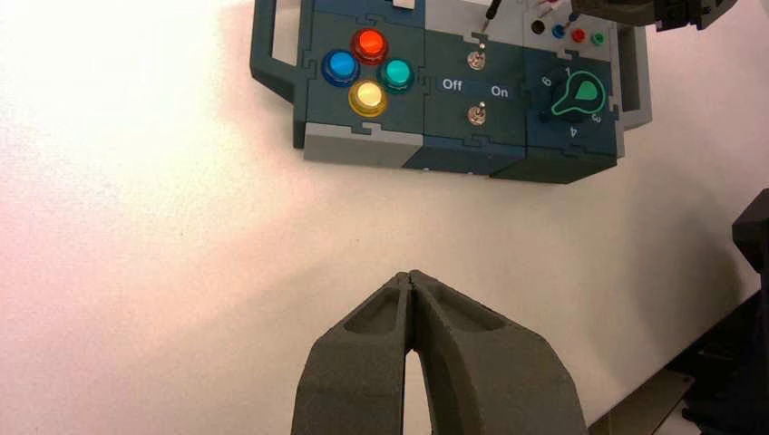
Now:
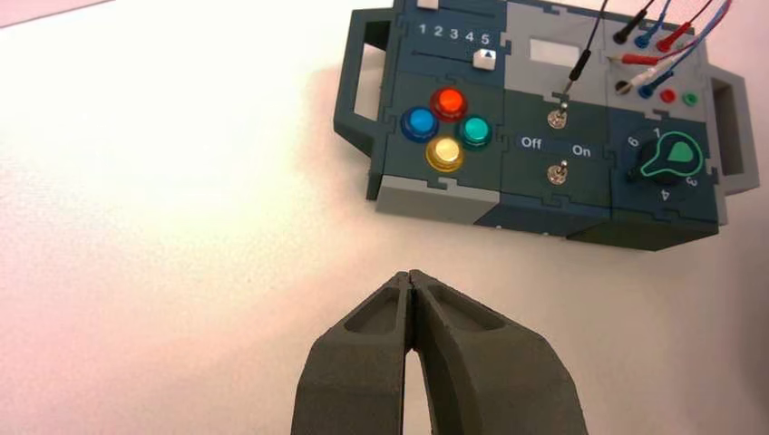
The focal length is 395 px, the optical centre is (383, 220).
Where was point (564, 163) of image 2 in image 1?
[482, 104]
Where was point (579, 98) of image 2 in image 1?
[498, 38]
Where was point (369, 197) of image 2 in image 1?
[296, 145]
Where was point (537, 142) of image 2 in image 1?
[458, 84]
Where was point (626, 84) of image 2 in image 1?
[541, 24]
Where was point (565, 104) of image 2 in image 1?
[483, 45]
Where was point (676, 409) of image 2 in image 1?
[580, 318]
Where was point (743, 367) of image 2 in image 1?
[633, 279]
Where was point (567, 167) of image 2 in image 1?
[485, 108]
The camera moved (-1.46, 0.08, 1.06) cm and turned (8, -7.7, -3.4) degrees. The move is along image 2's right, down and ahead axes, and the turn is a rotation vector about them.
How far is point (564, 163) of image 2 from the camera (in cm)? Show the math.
In image 1: (482, 104)
Lens distortion: small
With the camera's turn undone = (482, 104) rotated by (-8, 7.7, 3.4) degrees = (542, 166)
Parallax in x = 542 - 564 = -22 px
Pixels from centre = 542 - 383 = 159 px
Depth = (focal length * move right - pixels from centre * move ahead) / parallax = (395 * (-1.46) - 159 * 1.06) / (-22) = (-576.7 - 168.54) / (-22) = -745.24 / (-22) = 33.9 cm
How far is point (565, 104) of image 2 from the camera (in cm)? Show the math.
In image 1: (483, 45)
Lens distortion: small
With the camera's turn undone = (483, 45) rotated by (-8, 7.7, 3.4) degrees = (544, 109)
Parallax in x = 544 - 565 = -21 px
Pixels from centre = 544 - 383 = 161 px
Depth = (focal length * move right - pixels from centre * move ahead) / parallax = (395 * (-1.46) - 161 * 1.06) / (-21) = (-576.7 - 170.66) / (-21) = -747.36 / (-21) = 35.6 cm
